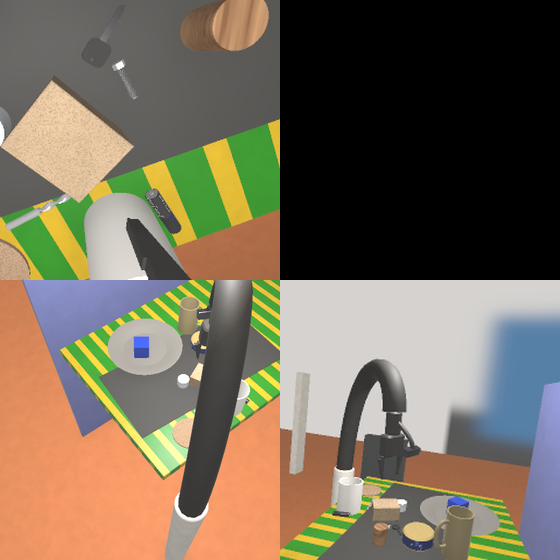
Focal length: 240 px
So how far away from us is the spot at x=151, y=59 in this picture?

213 mm

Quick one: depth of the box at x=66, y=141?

173 mm

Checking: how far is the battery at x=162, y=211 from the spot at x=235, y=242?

1379 mm

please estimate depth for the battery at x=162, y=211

257 mm

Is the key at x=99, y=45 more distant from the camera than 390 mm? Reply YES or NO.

NO

